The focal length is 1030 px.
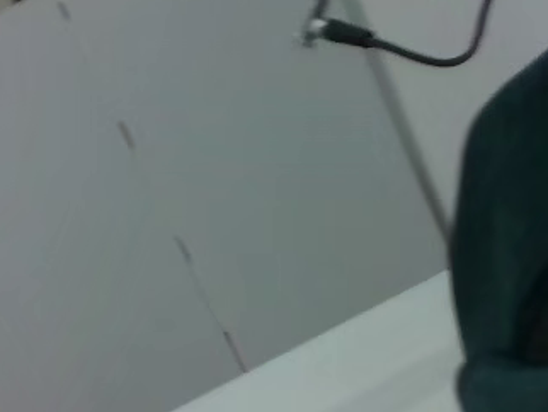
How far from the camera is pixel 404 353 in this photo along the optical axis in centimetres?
66.5

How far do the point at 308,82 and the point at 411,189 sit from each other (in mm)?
251

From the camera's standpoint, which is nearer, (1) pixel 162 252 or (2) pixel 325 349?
(2) pixel 325 349

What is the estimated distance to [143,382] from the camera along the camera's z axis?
1724 millimetres

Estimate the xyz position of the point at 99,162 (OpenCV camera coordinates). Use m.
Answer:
(-0.277, -0.068, 1.648)

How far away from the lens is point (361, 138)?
169.9cm

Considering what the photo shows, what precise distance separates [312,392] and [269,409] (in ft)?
0.099

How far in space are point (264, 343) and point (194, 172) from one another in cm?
32.1

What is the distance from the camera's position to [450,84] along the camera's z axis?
1405 millimetres

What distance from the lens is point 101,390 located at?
1.709m

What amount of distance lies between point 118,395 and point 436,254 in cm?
59.3

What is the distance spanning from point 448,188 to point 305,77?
295 millimetres

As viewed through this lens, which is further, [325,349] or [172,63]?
[172,63]

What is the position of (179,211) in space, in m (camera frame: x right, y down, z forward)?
(-0.154, 0.010, 1.683)

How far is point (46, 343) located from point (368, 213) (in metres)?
0.575

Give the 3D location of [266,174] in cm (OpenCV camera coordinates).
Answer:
(-1.3, -5.1, 169.2)

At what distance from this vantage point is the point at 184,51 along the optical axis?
5.356ft

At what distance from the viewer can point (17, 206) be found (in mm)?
1637

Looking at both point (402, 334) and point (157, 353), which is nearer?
point (402, 334)

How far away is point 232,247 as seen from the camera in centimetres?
171.1

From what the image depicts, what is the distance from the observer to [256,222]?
1707 millimetres
